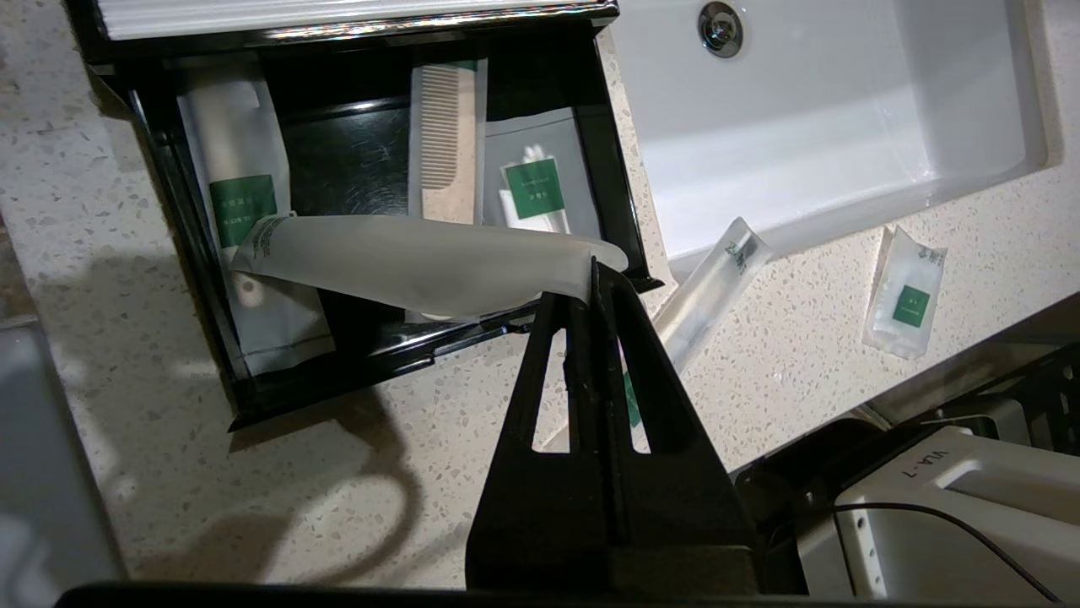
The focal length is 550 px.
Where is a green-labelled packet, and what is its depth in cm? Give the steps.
Position in the image: (241, 207)
Endpoints: (238, 177), (249, 231)
Size in pixels = √((249 − 238)² + (231 − 177)²) = 55 px
True size ≈ 2.4 cm
Distance = focal length × true size ÷ size in pixels = 550 × 2.4 ÷ 55 = 24.0 cm
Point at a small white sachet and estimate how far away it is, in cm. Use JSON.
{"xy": [904, 296], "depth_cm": 42.7}
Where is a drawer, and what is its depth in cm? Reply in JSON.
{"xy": [181, 219], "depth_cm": 22.1}
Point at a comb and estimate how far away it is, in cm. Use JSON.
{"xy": [444, 140], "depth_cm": 28.1}
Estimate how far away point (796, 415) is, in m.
0.397
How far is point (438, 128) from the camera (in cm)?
27.9
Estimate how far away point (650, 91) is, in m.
0.523
